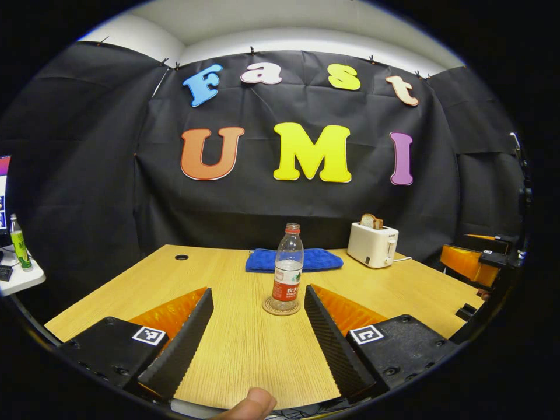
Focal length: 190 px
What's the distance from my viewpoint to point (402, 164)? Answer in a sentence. Looking through the camera, point (402, 164) is about 726 millimetres away.
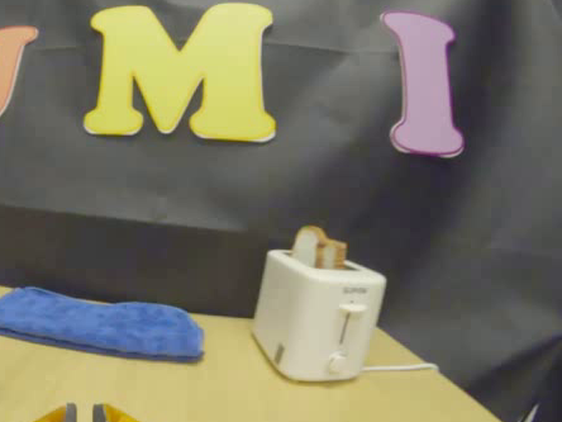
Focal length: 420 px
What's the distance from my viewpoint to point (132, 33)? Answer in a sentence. Looking through the camera, point (132, 33) is about 712 millimetres away.
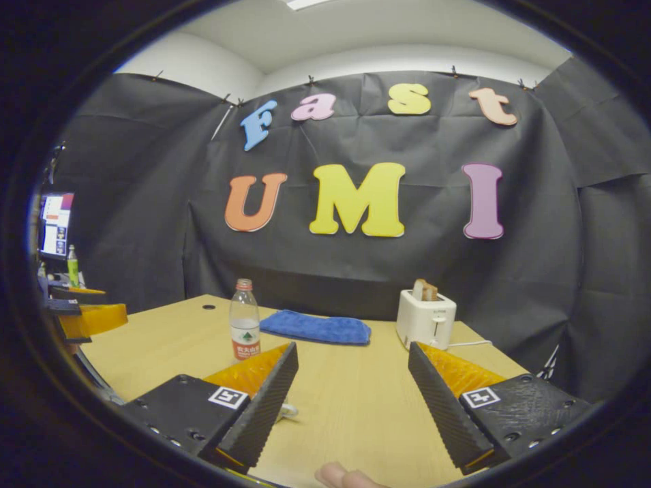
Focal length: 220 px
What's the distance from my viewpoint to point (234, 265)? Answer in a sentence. Looking through the camera, point (234, 265) is about 926 millimetres away.
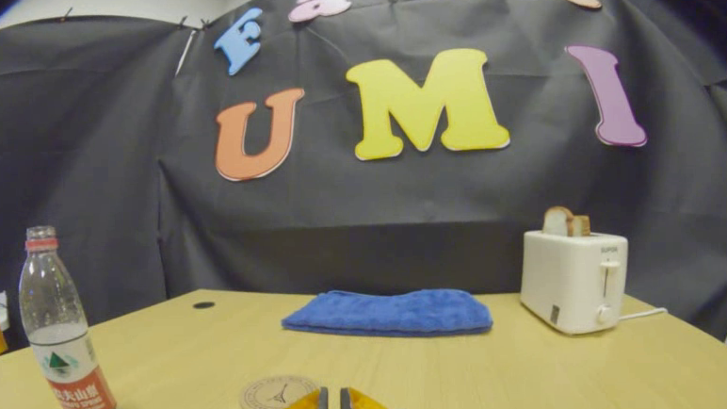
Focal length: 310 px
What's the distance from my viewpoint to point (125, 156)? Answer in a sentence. Looking through the camera, point (125, 156) is about 881 millimetres away.
